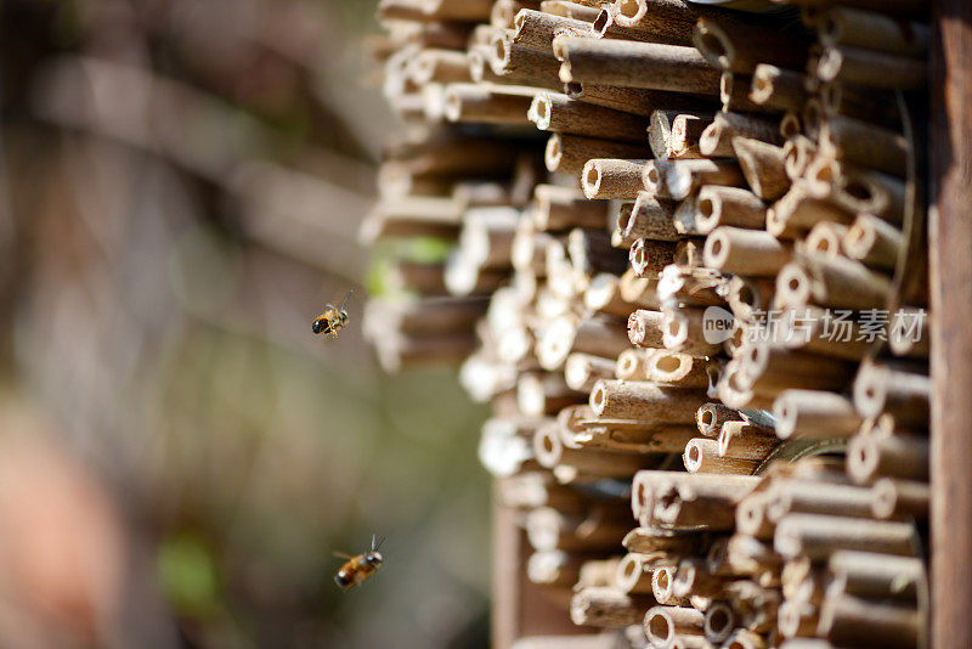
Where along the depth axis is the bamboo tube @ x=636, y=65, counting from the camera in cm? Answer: 32.2 centimetres.
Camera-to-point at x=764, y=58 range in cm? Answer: 31.1 centimetres.
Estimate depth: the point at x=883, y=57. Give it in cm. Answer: 29.2 centimetres.
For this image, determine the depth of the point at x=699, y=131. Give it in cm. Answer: 32.3 centimetres.
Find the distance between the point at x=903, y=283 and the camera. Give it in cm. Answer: 29.0 centimetres.
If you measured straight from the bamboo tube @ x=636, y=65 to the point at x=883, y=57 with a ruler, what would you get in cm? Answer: 5.5 centimetres.
